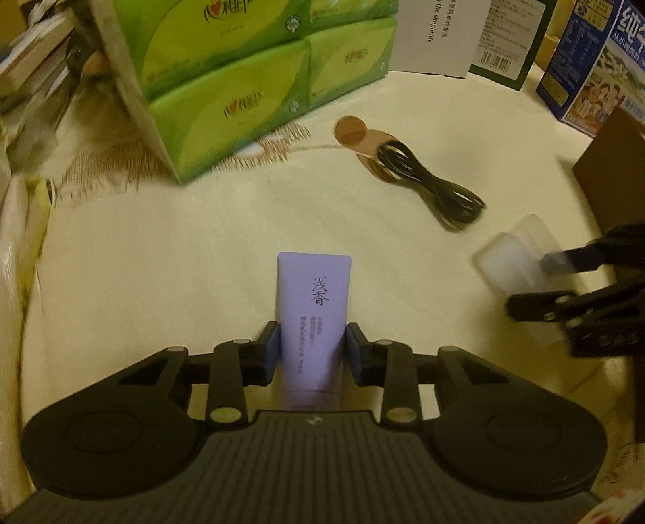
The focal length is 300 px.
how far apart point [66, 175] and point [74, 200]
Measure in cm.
about 4.5 cm

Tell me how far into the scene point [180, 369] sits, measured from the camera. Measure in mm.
about 81 mm

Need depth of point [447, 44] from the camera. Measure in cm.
about 28.3 cm

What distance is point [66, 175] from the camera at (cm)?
about 22.1 cm

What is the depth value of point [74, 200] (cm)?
about 20.8 cm

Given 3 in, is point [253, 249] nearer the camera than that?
no

